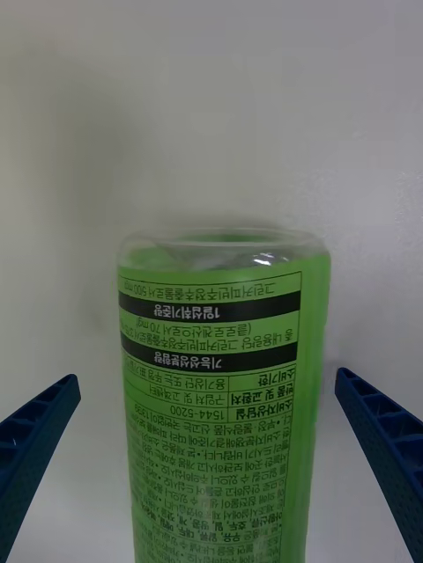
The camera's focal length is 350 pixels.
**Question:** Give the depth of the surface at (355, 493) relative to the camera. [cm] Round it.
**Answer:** That's 15 centimeters.

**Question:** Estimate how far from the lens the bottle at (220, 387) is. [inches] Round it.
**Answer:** I'd say 3 inches.

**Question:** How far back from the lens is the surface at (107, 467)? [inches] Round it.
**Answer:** 7 inches from the camera.

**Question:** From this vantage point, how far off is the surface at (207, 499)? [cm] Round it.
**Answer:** Maybe 9 centimeters.

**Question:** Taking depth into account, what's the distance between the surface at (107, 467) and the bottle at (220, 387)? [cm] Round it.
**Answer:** Best guess: 12 centimeters.

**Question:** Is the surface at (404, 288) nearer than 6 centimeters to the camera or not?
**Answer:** No

